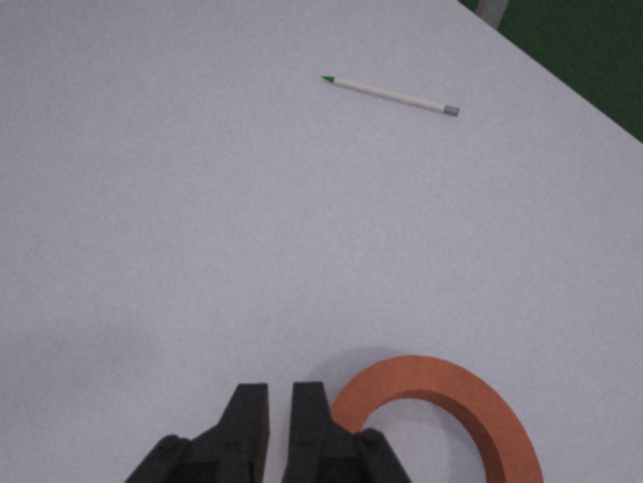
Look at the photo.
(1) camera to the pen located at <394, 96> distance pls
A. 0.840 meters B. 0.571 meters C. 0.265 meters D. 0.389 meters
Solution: D. 0.389 meters
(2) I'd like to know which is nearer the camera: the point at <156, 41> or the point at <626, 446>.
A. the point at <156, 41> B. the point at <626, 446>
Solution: B. the point at <626, 446>
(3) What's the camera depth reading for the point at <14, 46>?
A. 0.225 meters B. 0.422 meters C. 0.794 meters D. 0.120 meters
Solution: B. 0.422 meters
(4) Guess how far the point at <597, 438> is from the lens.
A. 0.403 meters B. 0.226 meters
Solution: B. 0.226 meters
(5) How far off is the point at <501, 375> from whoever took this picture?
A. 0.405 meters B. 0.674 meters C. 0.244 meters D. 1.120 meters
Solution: C. 0.244 meters
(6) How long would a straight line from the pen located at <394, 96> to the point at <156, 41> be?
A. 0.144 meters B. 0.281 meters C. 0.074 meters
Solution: B. 0.281 meters
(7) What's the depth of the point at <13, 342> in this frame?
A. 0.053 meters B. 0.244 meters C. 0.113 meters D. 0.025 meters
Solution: B. 0.244 meters
